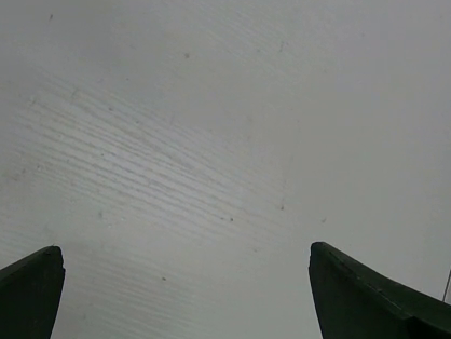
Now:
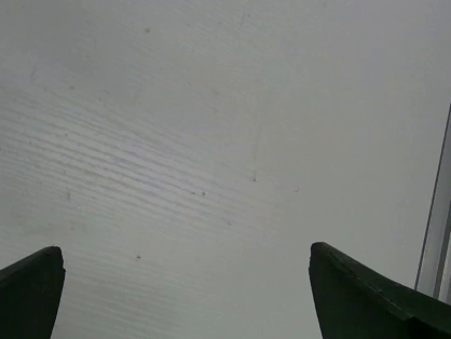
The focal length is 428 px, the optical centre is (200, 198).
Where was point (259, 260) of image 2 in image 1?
[282, 288]
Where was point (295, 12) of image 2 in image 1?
[333, 42]
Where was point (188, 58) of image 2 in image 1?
[225, 84]
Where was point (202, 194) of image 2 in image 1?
[230, 220]
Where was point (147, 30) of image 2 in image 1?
[187, 55]
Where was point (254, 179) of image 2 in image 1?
[282, 207]
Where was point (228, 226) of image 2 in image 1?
[253, 252]
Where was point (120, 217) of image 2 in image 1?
[149, 238]
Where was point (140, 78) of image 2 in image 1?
[177, 102]
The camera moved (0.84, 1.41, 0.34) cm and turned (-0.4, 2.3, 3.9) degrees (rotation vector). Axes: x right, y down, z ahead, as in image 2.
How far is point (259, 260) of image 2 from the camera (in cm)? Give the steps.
Match in image 1: (282, 288)
Lens distortion: small
Without the rotation = (282, 288) rotated by (0.4, -2.3, -3.9) degrees = (270, 279)
Parallax in y = 279 - 260 = 19 px
Pixels from centre = 279 - 198 = 81 px
Depth = (focal length · move down - pixels from centre · move ahead) / parallax = (428 · 1.41 - 81 · 0.34) / 19 = (603.48 - 27.54) / 19 = 575.94 / 19 = 30.3 cm
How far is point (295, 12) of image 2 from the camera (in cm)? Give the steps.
Match in image 1: (333, 42)
Lens distortion: small
Without the rotation = (333, 42) rotated by (0.4, -2.3, -3.9) degrees = (304, 32)
Parallax in y = 32 - 12 = 20 px
Pixels from centre = 32 - 198 = -166 px
Depth = (focal length · move down - pixels from centre · move ahead) / parallax = (428 · 1.41 - (-166) · 0.34) / 20 = (603.48 - (-56.44)) / 20 = 659.92 / 20 = 33.0 cm
